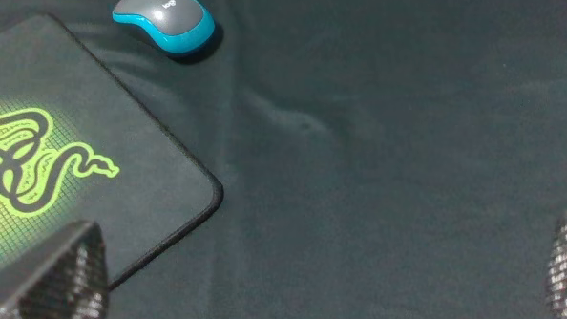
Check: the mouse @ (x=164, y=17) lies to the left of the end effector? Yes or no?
Yes
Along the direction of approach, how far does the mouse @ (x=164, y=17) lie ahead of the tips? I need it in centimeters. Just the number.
36.0
